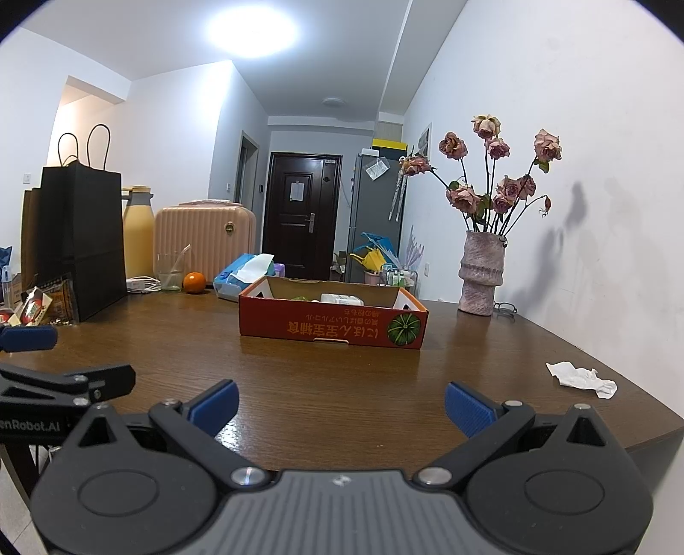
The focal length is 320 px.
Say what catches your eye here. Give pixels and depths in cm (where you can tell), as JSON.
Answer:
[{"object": "shallow red cardboard box", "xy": [334, 327], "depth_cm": 53.7}, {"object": "white bottle", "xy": [342, 299]}, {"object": "brown wooden table", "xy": [320, 376], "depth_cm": 42.7}, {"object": "yellow flask", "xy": [139, 235], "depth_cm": 83.0}, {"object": "crumpled tissue", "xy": [581, 378], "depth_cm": 44.0}, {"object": "orange", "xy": [194, 282], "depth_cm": 78.5}]

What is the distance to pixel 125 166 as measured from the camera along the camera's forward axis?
8.603 ft

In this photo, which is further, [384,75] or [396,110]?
[396,110]

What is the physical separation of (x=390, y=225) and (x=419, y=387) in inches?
123.35

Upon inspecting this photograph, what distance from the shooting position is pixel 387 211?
3319mm

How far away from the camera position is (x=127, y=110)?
2.469m

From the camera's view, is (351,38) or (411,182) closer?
(351,38)

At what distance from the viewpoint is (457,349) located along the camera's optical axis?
579mm

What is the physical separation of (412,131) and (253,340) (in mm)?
3235

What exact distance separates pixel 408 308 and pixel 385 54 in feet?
9.810

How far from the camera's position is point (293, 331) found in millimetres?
537

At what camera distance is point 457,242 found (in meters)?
1.690

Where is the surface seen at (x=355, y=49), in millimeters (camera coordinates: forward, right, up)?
(2301, 119, 2492)

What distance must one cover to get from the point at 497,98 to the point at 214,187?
2752mm

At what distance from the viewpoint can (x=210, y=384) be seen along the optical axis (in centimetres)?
36.7

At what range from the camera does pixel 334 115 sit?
4181 millimetres

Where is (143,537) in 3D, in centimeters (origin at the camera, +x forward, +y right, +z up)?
(3.1, -3.0, -3.4)

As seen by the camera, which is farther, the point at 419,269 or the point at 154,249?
the point at 419,269
